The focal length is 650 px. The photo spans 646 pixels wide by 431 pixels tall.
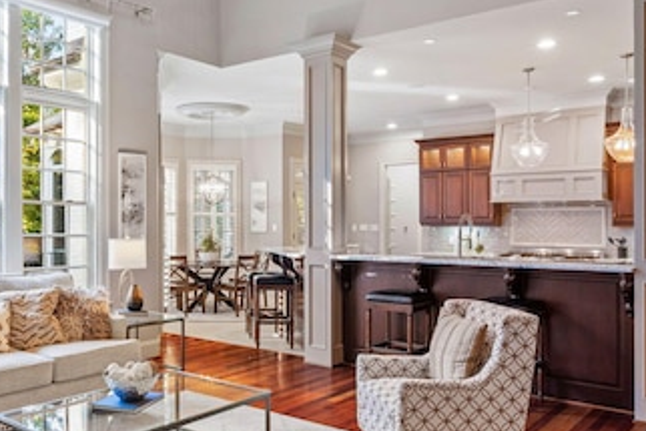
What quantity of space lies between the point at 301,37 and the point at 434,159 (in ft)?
14.3

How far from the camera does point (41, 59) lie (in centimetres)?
529

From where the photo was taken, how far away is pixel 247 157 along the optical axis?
11042mm

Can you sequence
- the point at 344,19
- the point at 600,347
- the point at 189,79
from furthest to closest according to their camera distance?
the point at 189,79 → the point at 344,19 → the point at 600,347

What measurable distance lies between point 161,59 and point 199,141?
4.49m

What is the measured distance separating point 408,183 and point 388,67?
4195 mm

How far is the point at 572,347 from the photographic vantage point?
16.6 ft

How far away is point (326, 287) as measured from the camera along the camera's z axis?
5.96 m

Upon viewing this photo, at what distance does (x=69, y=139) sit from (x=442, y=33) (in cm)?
338

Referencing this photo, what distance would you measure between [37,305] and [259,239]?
6.83 meters

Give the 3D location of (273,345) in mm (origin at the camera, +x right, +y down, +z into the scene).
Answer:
(-526, 1335, 6675)

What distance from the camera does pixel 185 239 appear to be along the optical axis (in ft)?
34.7

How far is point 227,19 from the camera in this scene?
685cm

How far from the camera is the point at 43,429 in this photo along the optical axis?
2.61 metres

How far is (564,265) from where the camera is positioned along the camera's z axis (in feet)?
16.5

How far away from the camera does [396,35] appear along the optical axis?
5.88 meters

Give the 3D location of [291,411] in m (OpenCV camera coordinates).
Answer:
(-0.23, 1.33, 4.43)

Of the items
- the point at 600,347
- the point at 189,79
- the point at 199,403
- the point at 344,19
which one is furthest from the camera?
the point at 189,79

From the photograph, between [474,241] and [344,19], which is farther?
[474,241]

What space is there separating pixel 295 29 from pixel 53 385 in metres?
4.02

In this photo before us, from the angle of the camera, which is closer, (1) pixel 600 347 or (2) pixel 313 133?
(1) pixel 600 347

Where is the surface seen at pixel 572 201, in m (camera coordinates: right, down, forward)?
(3.11, -0.17, 9.03)

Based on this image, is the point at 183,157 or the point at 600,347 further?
the point at 183,157
